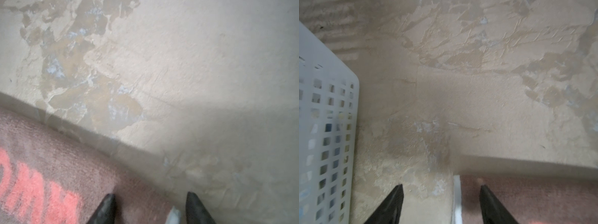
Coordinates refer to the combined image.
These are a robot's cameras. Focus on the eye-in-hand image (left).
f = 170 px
Report the distance the brown towel at (1, 195) lies ahead of the fingertips along the gripper's heading. [cm] Tell me briefly.
Close to 2.9 cm.
Left or right of the claw is the brown towel at (1, 195)? Tell me briefly.
Easy: left.
